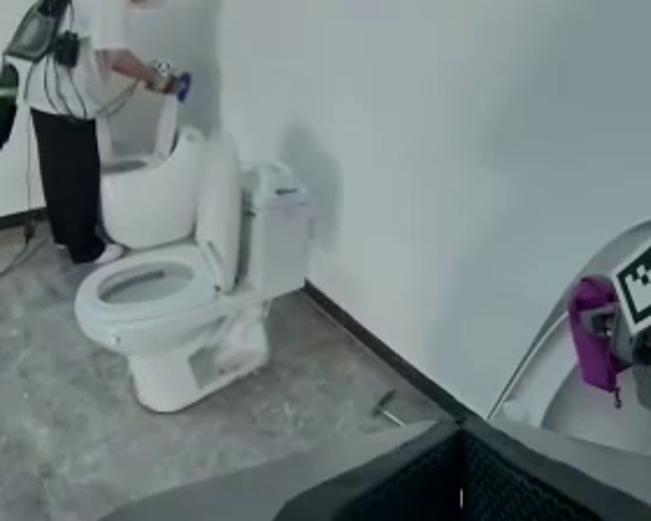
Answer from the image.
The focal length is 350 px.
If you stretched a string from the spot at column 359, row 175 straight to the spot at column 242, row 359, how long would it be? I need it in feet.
approx 2.6 ft
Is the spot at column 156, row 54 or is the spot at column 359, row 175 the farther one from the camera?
I think the spot at column 156, row 54.
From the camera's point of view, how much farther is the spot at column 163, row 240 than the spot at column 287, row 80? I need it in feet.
My estimate is 1.4 ft.
